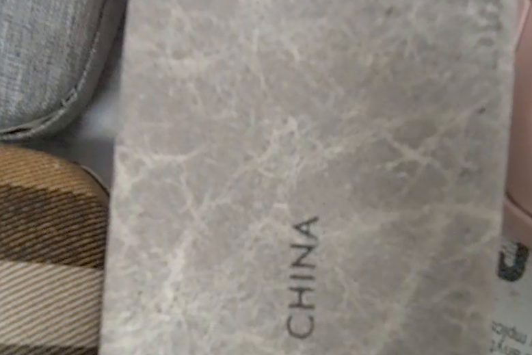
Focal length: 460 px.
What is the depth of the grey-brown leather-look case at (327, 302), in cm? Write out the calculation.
Actual size ~ 6.3 cm
Endpoints: (105, 285), (489, 315)
Apparent size = sqrt((489 - 105)**2 + (315 - 285)**2) = 385 px
Depth = focal length * actual size / apparent size = 460 * 6.3 / 385 = 7.5 cm
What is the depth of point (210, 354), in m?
0.074
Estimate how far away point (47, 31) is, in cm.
11.1
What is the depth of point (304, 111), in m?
0.075
